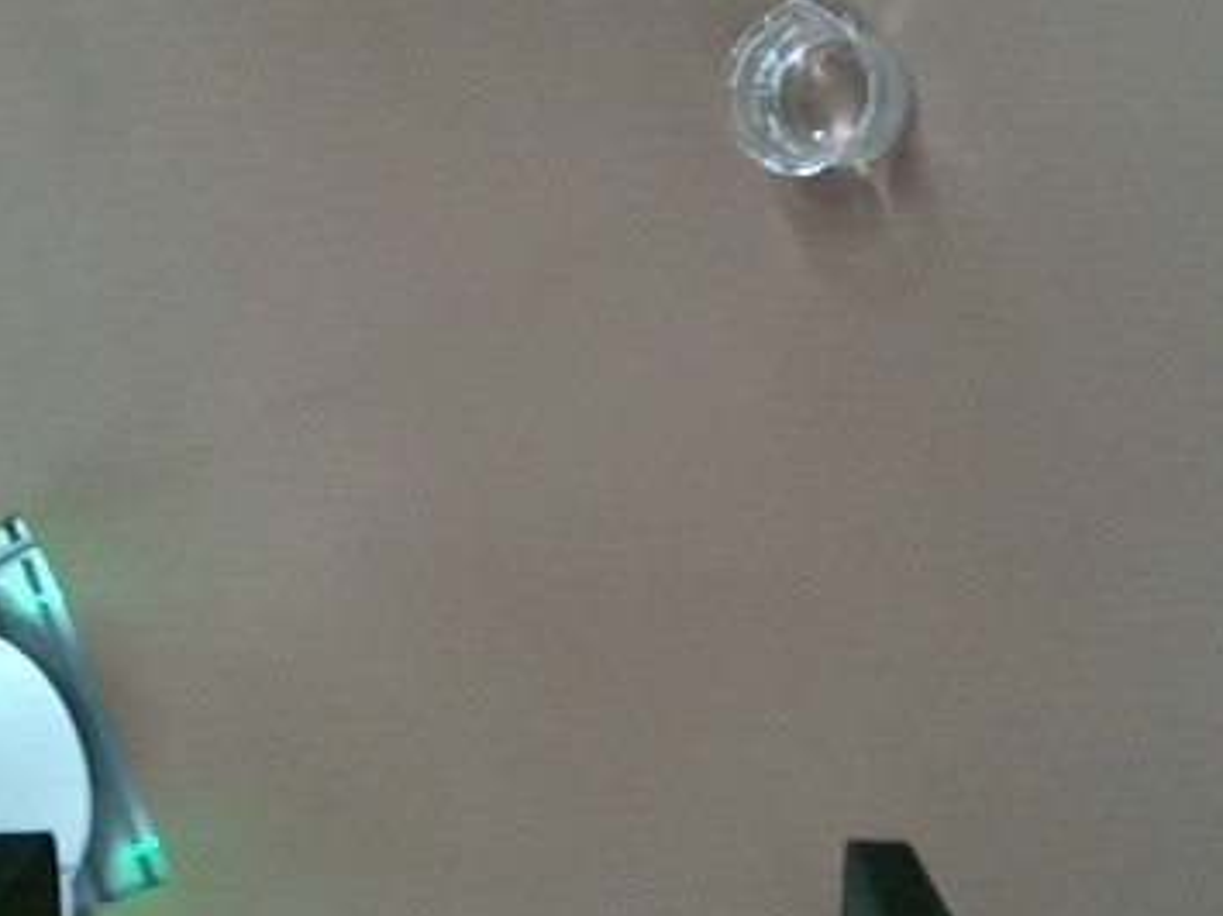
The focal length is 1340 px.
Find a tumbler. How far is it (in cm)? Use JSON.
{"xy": [821, 98], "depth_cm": 45.5}
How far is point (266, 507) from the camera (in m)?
0.601
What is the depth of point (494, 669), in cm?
55.2
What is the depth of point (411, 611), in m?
0.569
